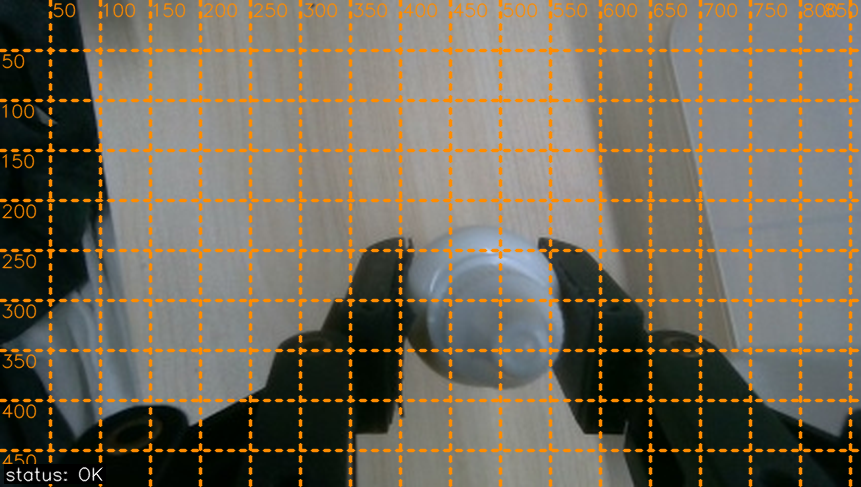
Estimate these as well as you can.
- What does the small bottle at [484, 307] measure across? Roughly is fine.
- It measures about 3 cm.
